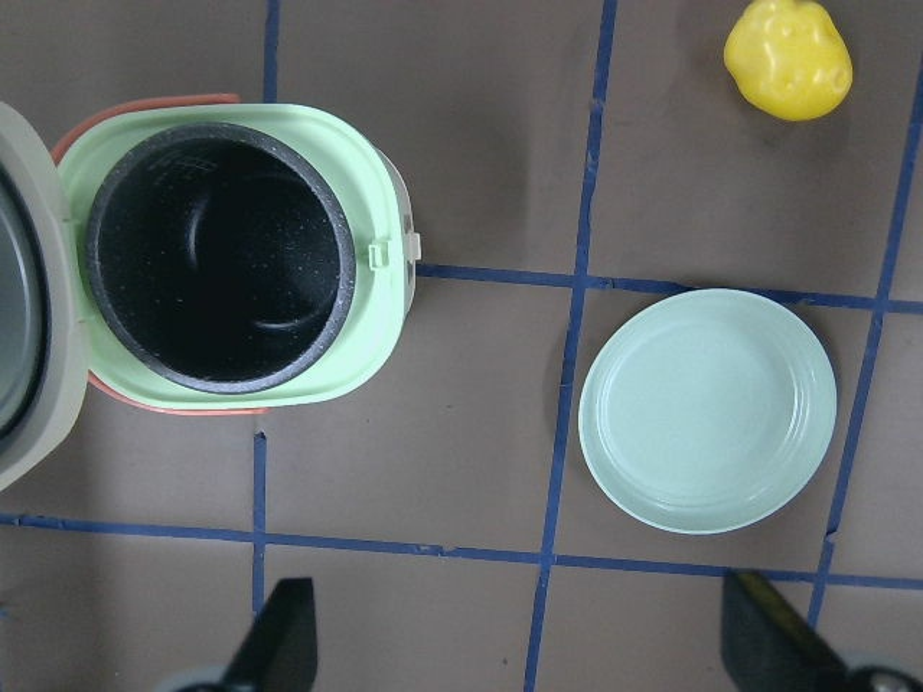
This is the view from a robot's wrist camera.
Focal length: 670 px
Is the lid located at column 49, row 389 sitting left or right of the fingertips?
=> Left.
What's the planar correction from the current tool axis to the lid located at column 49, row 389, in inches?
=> 8.5 in to the left and 0.8 in up.
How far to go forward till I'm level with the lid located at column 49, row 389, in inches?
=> 6.7 in.
